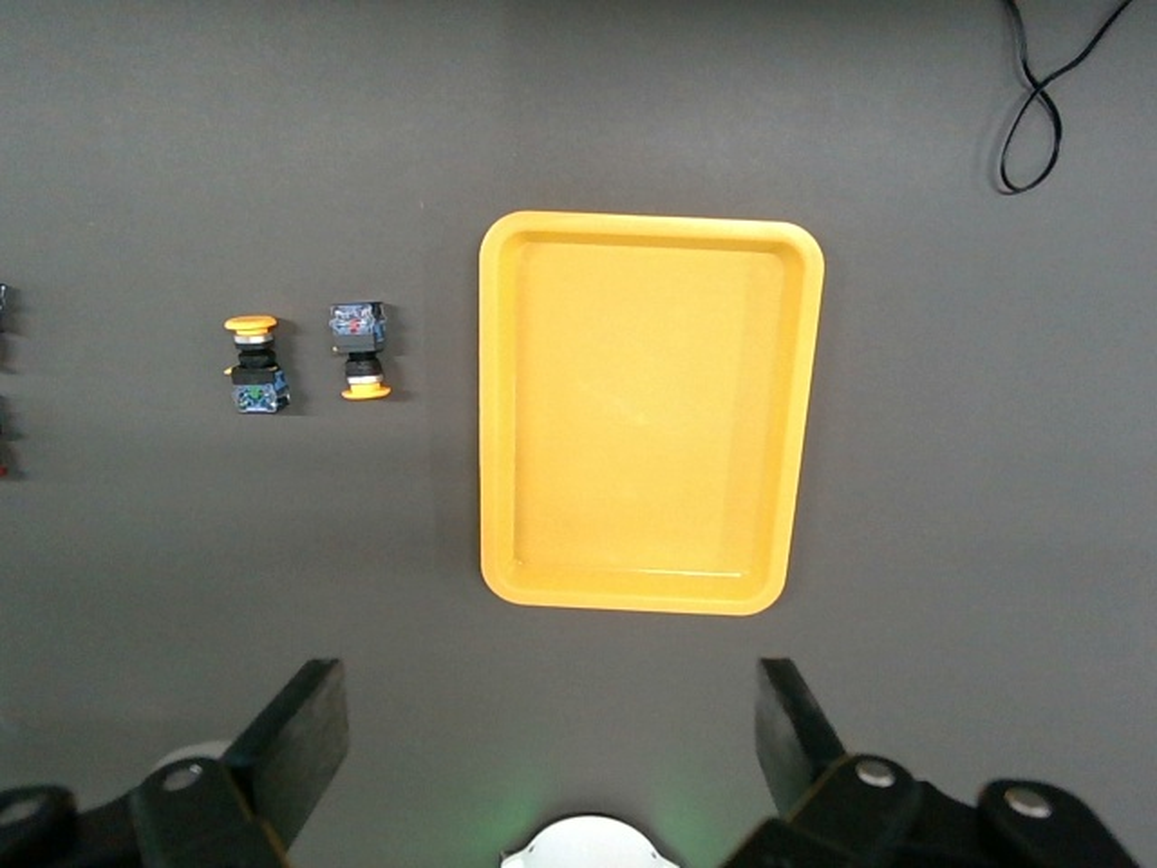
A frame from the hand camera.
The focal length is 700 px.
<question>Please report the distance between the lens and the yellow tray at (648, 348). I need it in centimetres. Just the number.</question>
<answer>58.1</answer>
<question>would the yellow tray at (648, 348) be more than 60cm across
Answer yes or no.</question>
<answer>No</answer>
